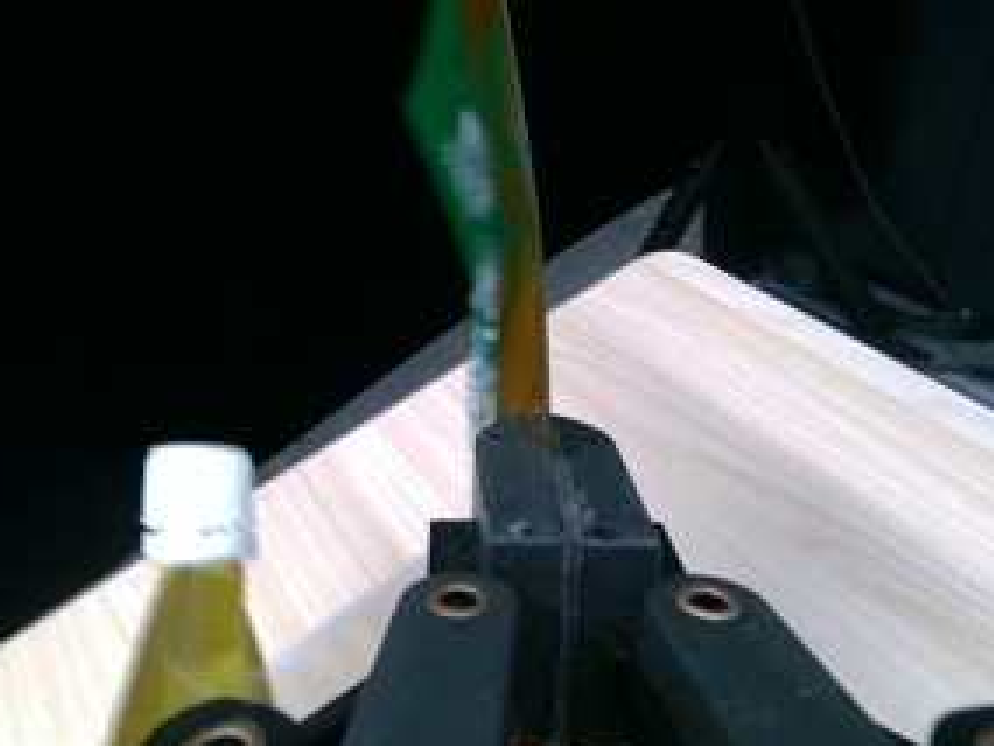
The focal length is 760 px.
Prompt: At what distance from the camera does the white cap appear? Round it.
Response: 0.14 metres, roughly.

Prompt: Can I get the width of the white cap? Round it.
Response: Around 0.02 metres, I'd say.

